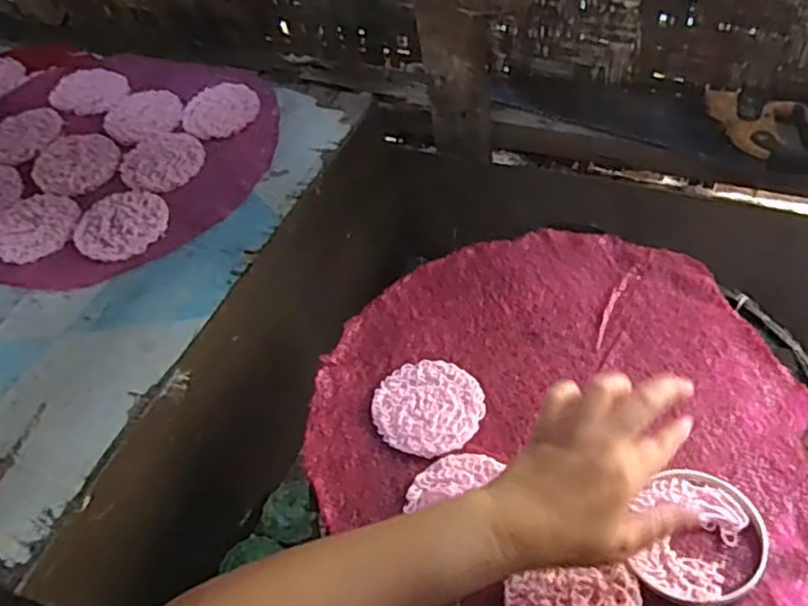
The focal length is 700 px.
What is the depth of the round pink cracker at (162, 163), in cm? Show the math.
Opposite edges: (120, 163), (204, 163)
Real size ≈ 8.2 cm
Apparent size = 204 - 120 = 84 px
Depth = focal length · real size / apparent size = 700 · 8.2 / 84 = 68.3 cm
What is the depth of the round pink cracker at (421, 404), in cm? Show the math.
Opposite edges: (369, 410), (486, 410)
Real size ≈ 8.7 cm
Apparent size = 486 - 369 = 117 px
Depth = focal length · real size / apparent size = 700 · 8.7 / 117 = 52.1 cm
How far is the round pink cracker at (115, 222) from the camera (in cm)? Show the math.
Opposite edges: (74, 246), (168, 207)
Real size ≈ 9.2 cm
Apparent size = √((168 - 74)² + (246 - 207)²) = 102 px
Depth = focal length · real size / apparent size = 700 · 9.2 / 102 = 63.1 cm
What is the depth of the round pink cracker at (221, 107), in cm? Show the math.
Opposite edges: (181, 128), (259, 97)
Real size ≈ 8.6 cm
Apparent size = √((259 - 181)² + (128 - 97)²) = 84 px
Depth = focal length · real size / apparent size = 700 · 8.6 / 84 = 71.7 cm
